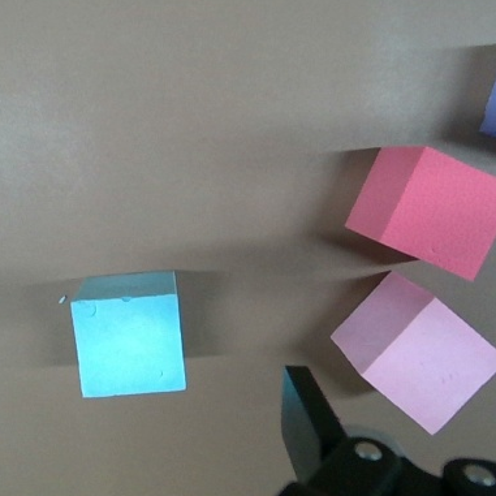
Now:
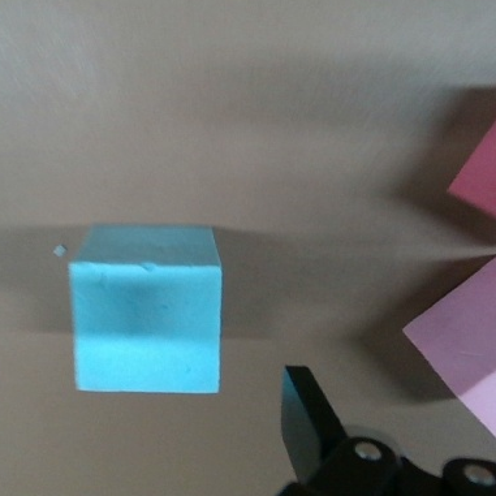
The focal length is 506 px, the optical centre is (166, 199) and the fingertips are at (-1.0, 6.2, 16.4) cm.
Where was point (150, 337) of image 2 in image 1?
[132, 351]
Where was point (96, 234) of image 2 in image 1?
[89, 282]
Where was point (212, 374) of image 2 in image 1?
[179, 375]
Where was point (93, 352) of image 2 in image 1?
[91, 367]
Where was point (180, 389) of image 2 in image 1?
[157, 389]
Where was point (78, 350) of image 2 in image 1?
[80, 367]
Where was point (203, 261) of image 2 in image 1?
[166, 291]
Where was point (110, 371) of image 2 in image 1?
[105, 380]
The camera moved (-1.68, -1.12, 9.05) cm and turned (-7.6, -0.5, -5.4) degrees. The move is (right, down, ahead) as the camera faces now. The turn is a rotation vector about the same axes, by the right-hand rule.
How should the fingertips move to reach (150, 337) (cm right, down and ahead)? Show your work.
In image 1: (132, 351)
Lens distortion: small
With the camera's turn undone = (132, 351) rotated by (7.6, 0.5, 5.4) degrees = (127, 277)
Disparity in y = 277 - 337 = -60 px
Pixels from centre = 277 - 199 = 78 px
Depth = (focal length × move down - pixels from centre × move ahead) / disparity = (506 × (-1.12) - 78 × 9.05) / (-60) = (-566.72 - 705.9) / (-60) = -1272.62 / (-60) = 21.2 cm
Right of the camera = (x - centre x) × depth / focal length = (150 - 166) × 21.2 / 506 = -0.7 cm
Down from the camera = (y - centre y) × depth / focal length = (337 - 199) × 21.2 / 506 = 5.8 cm
Offset = (right, down, depth) - fingertips = (-0.7, 5.8, 21.2) - (-1.0, 6.2, 16.4) = (0.3, -0.4, 4.8) cm
If I closed now, would that point be between the fingertips? no
